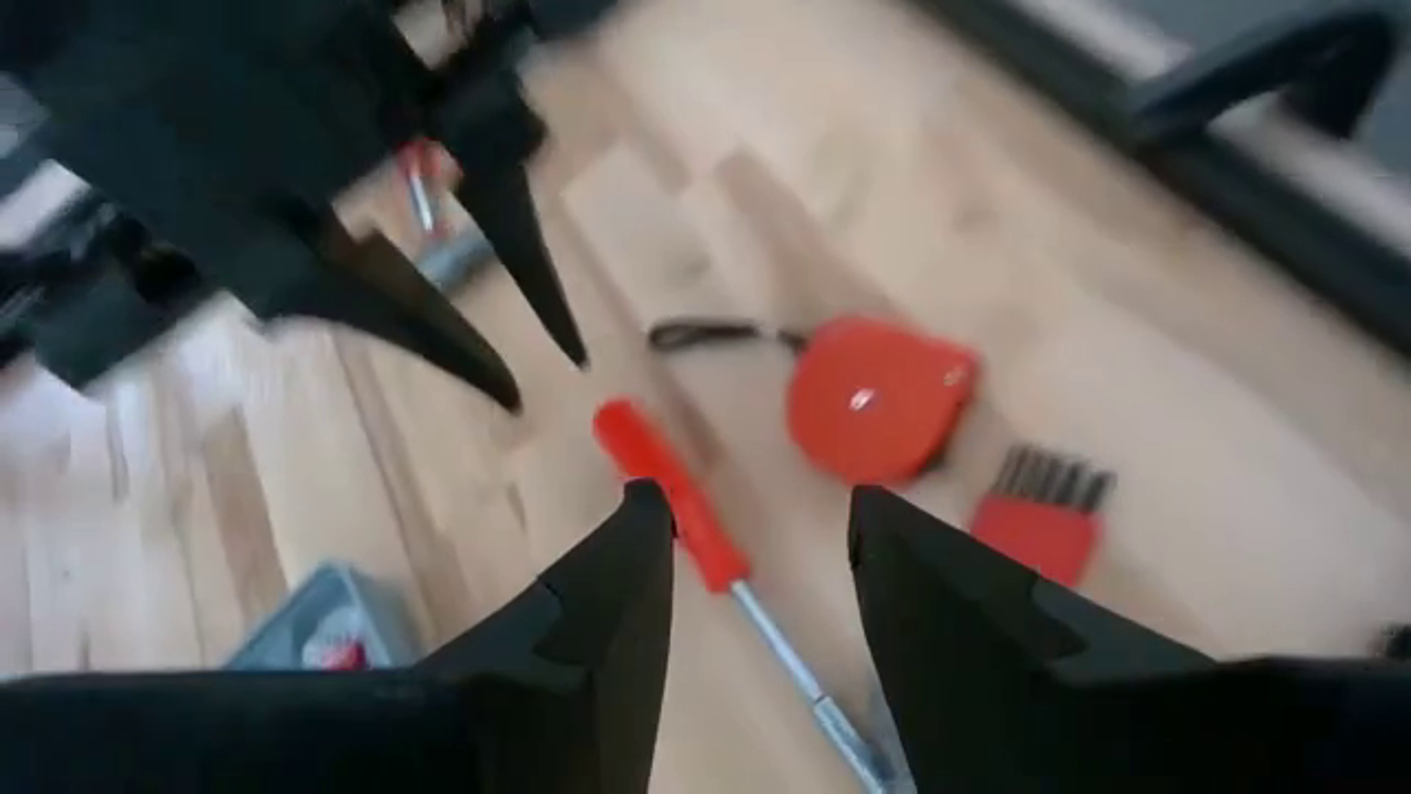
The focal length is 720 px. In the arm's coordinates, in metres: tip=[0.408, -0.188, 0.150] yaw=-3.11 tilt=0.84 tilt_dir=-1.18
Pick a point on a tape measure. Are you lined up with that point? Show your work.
Tape measure: pixel (885, 378)
Where the gripper would land if lowered straight down: (898, 625)
Offset right in the image ~ 0.008 m
Offset up in the image ~ 0.081 m
Image right, in the arm's axes = (cos(yaw), sin(yaw)) = (cos(-3.11), sin(-3.11)) = (-1.000, -0.032)
Image up, in the arm's axes = (-sin(yaw), cos(yaw)) = (0.032, -1.000)
Move = offset right * image right + offset up * image up = 0.008 * (-1.000, -0.032) + 0.081 * (0.032, -1.000) = (-0.005, -0.081) m
Goal = tip + move = (0.408, -0.188) + (-0.005, -0.081) = (0.403, -0.269) m
Distance to move = sqrt((-0.005)**2 + (-0.081)**2) = 0.081 m
Lined up (within 0.02 m)? 0.081 >= 0.02, so no
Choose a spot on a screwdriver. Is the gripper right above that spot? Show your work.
Screwdriver: pixel (640, 448)
Where the gripper would land if lowered straight down: (898, 625)
Offset right in the image ~ -0.092 m
Offset up in the image ~ 0.070 m
Image right, in the arm's axes = (cos(yaw), sin(yaw)) = (cos(-3.11), sin(-3.11)) = (-1.000, -0.032)
Image up, in the arm's axes = (-sin(yaw), cos(yaw)) = (0.032, -1.000)
Move = offset right * image right + offset up * image up = -0.092 * (-1.000, -0.032) + 0.070 * (0.032, -1.000) = (0.094, -0.067) m
Goal = tip + move = (0.408, -0.188) + (0.094, -0.067) = (0.502, -0.255) m
Distance to move = sqrt(0.094**2 + (-0.067)**2) = 0.115 m
Lined up (within 0.02 m)? 0.115 >= 0.02, so no
